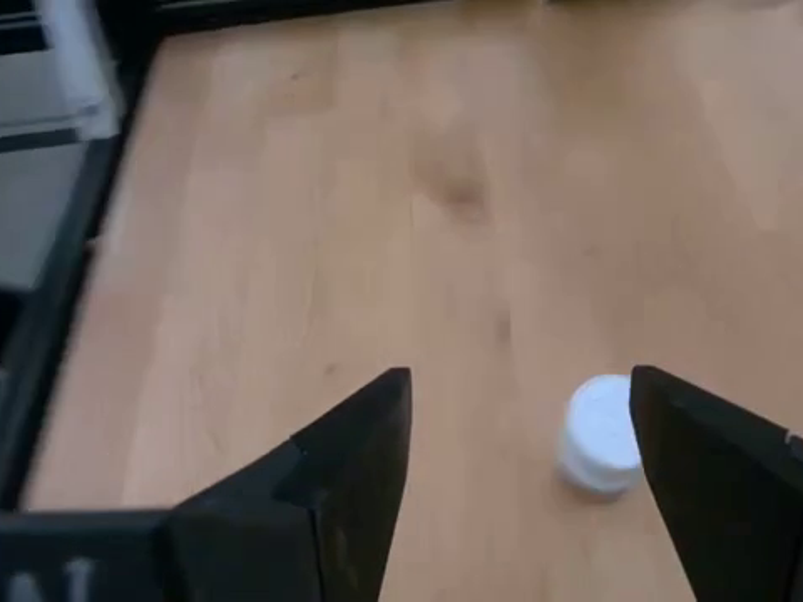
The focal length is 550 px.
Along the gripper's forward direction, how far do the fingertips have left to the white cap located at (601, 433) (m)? 0.054
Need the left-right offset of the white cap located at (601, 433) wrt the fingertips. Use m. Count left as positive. -0.028
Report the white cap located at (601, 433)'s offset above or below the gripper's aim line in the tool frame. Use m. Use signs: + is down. 0.046
